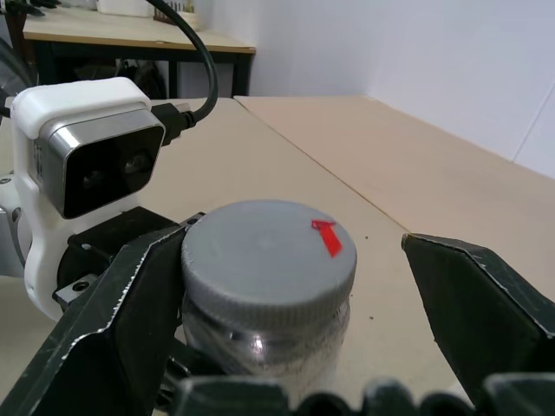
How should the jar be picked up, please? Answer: Please grip it gently but firmly around its sides, keeping it upright.
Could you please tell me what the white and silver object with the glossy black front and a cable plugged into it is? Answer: A camera in a white mount
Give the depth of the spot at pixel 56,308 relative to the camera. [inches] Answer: 5.9 inches.
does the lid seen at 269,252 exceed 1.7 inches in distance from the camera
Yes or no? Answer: Yes.
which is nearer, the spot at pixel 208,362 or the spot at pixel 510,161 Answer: The spot at pixel 208,362.
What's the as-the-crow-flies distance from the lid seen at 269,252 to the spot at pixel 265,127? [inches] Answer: 21.3 inches.
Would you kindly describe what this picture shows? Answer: A clear jar with a grey screw lid marked with a bit of red stands on a light tabletop between dark gripper fingers, with a white-mounted camera to the left and another table in the background.
